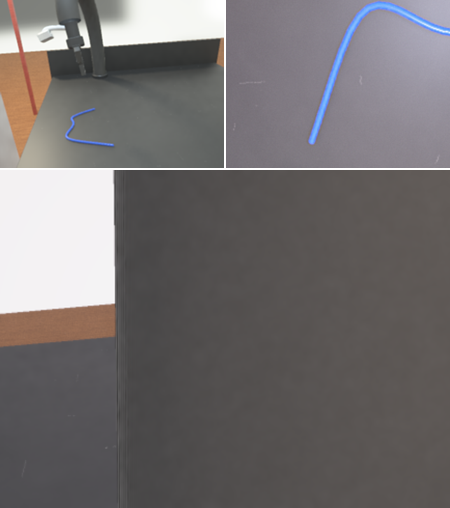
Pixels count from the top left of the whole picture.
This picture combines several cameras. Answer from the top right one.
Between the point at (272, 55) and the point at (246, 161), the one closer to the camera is the point at (272, 55).
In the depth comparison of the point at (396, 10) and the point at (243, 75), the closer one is the point at (396, 10).
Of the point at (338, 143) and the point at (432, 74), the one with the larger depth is the point at (338, 143).
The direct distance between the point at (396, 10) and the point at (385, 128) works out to 11.9 centimetres.
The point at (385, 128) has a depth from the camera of 33.6 centimetres.
